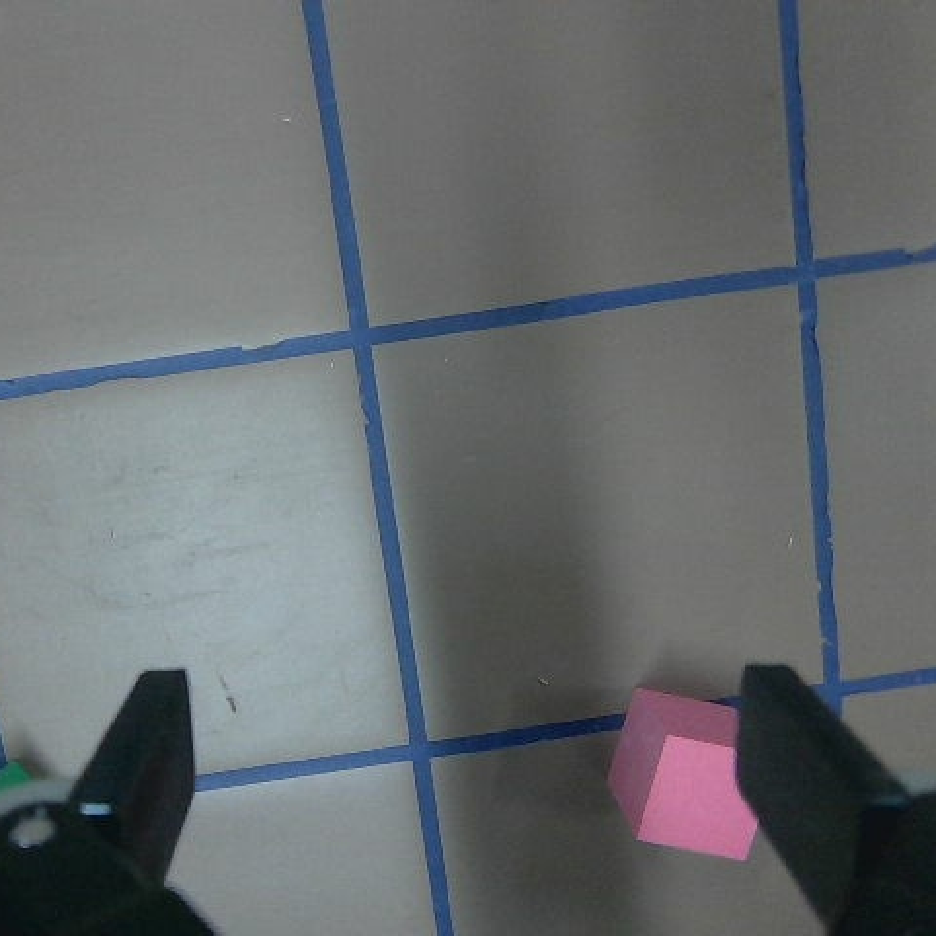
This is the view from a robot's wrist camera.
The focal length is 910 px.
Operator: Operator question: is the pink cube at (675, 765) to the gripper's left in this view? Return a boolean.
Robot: false
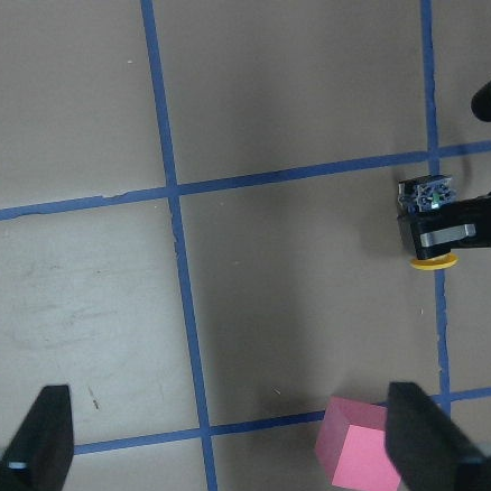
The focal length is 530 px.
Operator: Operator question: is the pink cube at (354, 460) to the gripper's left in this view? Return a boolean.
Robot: false
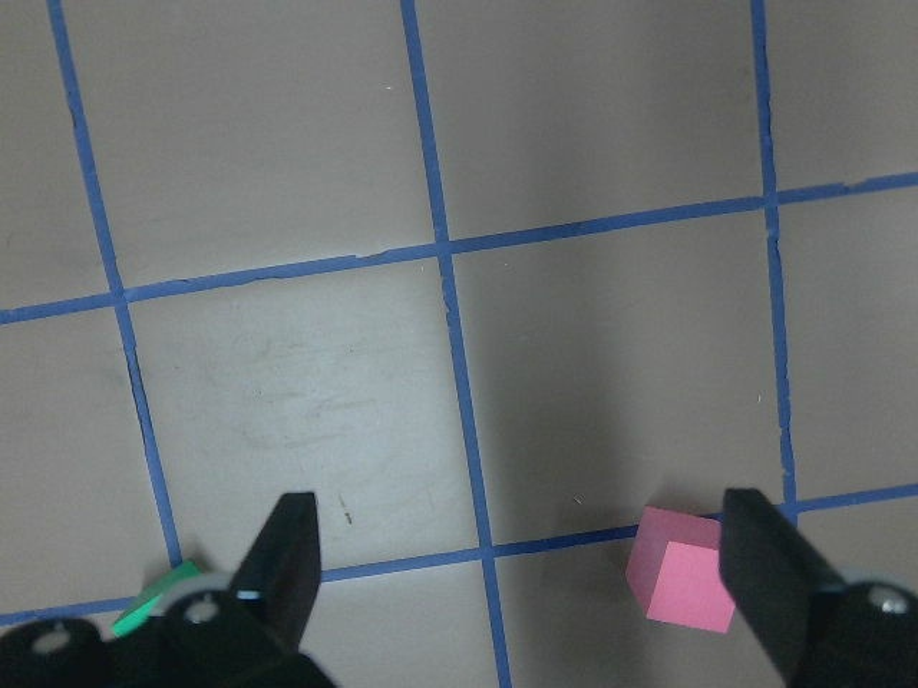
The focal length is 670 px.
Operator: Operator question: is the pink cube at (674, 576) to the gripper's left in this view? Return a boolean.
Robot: false
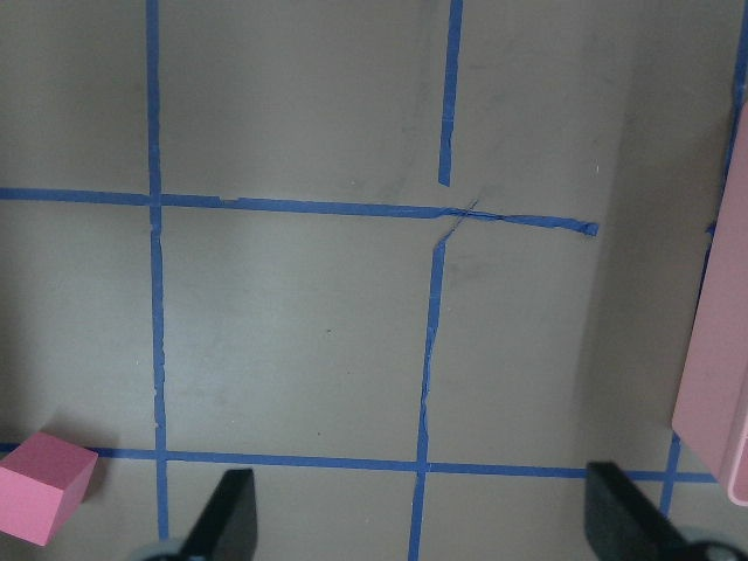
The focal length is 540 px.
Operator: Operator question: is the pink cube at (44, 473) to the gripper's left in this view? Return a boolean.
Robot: true
